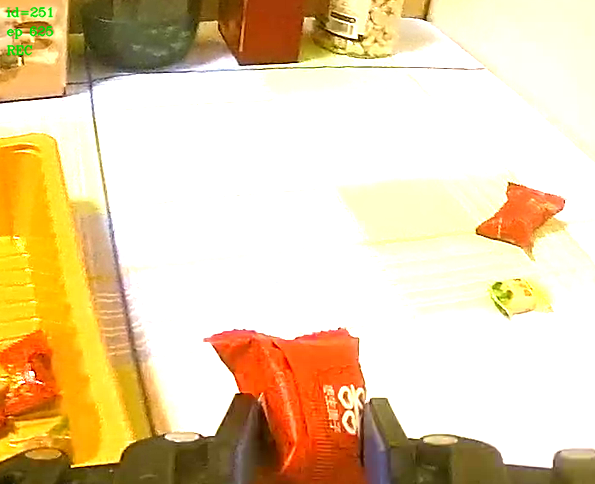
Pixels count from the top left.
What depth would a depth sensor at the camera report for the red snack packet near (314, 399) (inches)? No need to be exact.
about 6 inches

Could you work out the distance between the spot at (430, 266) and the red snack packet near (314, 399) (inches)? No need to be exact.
about 12 inches

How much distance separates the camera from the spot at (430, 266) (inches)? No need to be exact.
about 17 inches

